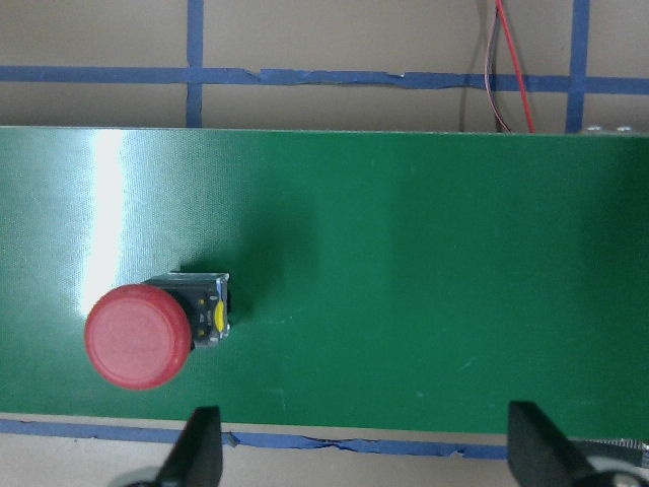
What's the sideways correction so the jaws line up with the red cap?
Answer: 8 centimetres left
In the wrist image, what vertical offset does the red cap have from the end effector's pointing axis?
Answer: 2 centimetres up
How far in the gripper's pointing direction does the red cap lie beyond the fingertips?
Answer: about 2 centimetres
